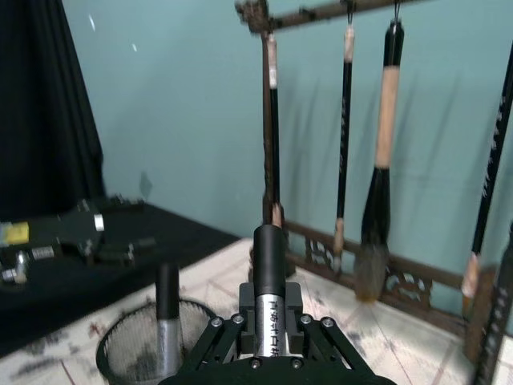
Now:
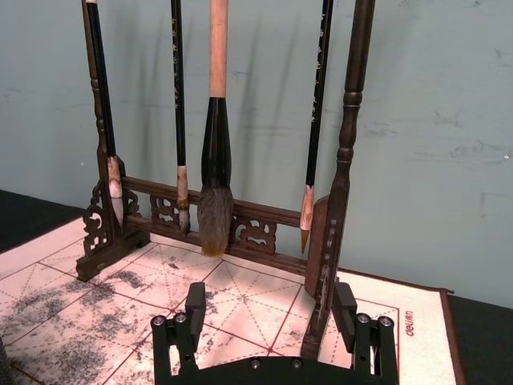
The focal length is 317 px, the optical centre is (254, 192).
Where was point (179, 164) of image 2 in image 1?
[338, 217]
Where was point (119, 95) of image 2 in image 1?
hidden
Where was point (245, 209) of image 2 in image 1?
[400, 264]
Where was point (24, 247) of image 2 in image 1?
[197, 266]
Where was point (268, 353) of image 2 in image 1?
out of view
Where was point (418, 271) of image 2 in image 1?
out of view
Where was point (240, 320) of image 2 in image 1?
[389, 368]
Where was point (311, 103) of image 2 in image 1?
[470, 157]
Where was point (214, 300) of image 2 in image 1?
[361, 341]
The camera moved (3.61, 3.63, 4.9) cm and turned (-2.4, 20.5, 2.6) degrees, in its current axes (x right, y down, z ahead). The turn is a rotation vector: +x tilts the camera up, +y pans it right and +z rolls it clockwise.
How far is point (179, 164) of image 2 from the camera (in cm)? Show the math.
Same point in image 1: (338, 217)
Lens distortion: small
Corrected for the turn = (338, 217) rotated by (2.4, -20.5, -2.6) degrees = (223, 202)
Shift in x = 223 - 179 = 44 px
Pixels from centre = 223 - 254 = -31 px
Depth = (focal length * move right - pixels from centre * move ahead) / shift = (317 * 3.61 - (-31) * 4.9) / 44 = (1144.37 - (-151.9)) / 44 = 1296.27 / 44 = 29.5 cm
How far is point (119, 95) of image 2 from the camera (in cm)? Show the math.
Same point in image 1: hidden, so can't triangulate
Depth: about 43.3 cm
